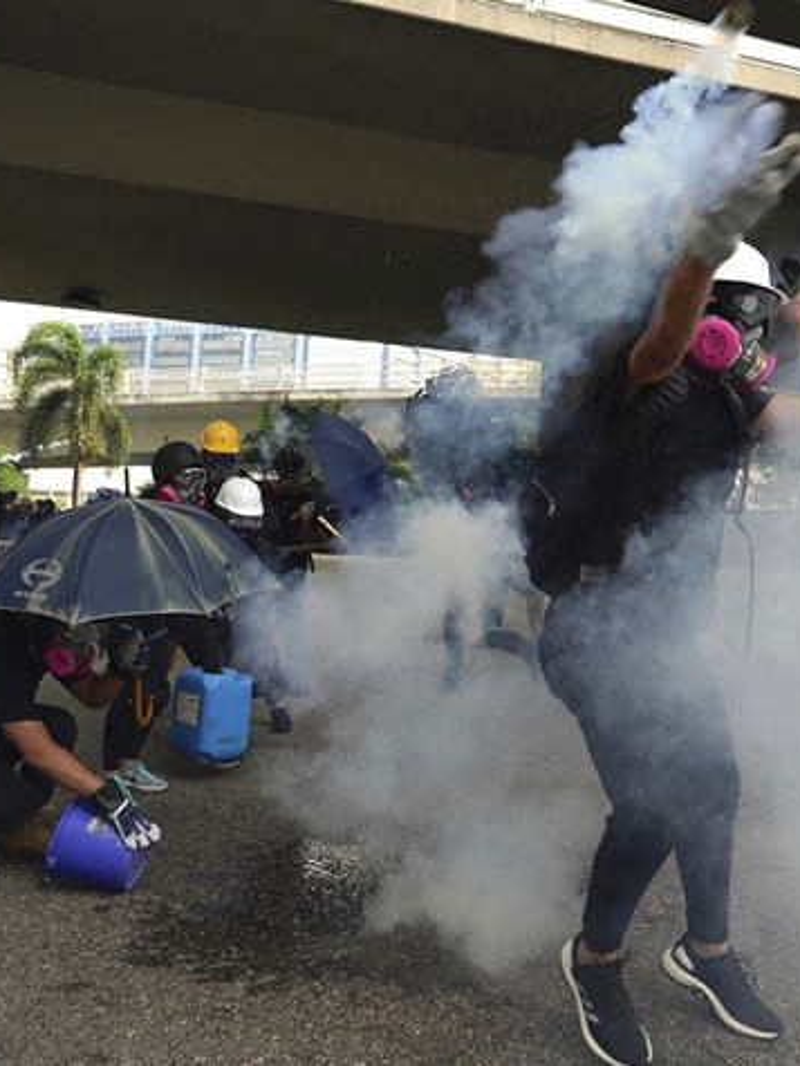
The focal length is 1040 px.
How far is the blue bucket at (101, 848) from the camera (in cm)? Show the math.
Opposite edges: (54, 827), (137, 883)
Actual size ≈ 31.4 cm
Size in the image = √((137 - 54)² + (883 - 827)²) = 100 px
Depth = focal length · actual size / size in the image = 1040 · 31.4 / 100 = 326.6 cm
